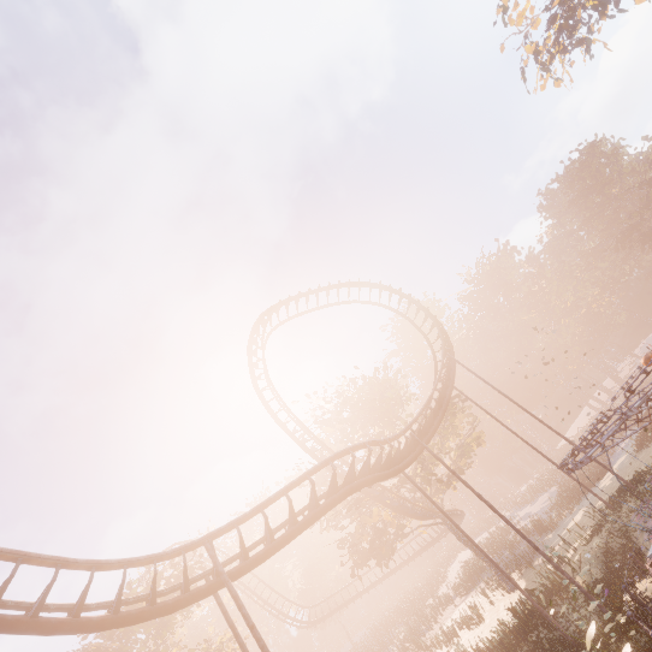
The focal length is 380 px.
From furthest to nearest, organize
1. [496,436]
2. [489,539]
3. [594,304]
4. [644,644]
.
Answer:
[594,304], [496,436], [489,539], [644,644]

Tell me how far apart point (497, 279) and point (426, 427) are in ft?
209

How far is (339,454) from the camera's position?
14.0 metres

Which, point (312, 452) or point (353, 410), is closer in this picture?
point (312, 452)

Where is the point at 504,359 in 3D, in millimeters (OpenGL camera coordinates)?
(31134, -5825, -65477)

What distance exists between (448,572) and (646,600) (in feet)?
148

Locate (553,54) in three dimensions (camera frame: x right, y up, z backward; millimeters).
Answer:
(17417, 20619, -28813)

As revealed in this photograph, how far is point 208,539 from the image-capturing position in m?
11.2

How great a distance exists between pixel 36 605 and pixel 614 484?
30728 millimetres

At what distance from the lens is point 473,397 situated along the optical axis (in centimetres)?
6502

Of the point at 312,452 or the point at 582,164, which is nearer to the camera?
the point at 312,452

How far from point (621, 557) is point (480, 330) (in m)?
57.2

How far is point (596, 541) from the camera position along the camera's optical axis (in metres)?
18.6

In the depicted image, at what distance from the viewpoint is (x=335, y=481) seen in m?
13.6

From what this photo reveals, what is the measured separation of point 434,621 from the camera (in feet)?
104

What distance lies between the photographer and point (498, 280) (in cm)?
7494

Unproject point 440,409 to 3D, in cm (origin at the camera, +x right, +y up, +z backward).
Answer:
(663, -482, -2176)

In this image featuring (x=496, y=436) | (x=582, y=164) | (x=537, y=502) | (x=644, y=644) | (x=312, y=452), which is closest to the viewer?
(x=644, y=644)

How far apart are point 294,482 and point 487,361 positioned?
210 ft

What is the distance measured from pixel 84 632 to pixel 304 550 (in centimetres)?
7639

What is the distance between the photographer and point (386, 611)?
186 ft

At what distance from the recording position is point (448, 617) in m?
31.0

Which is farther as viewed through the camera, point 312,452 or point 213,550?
point 312,452
